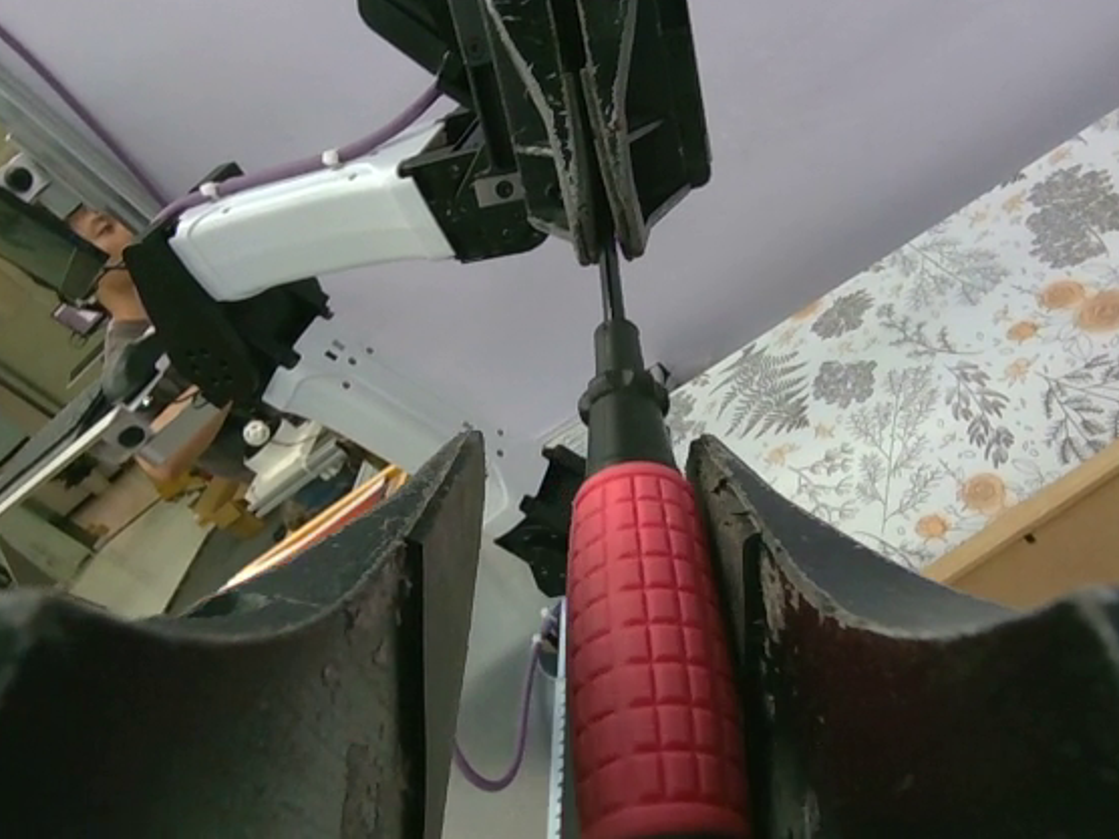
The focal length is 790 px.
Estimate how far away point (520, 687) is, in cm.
66.3
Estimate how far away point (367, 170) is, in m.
0.39
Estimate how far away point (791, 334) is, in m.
0.77
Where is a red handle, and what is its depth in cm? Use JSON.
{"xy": [653, 707], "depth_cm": 9.3}
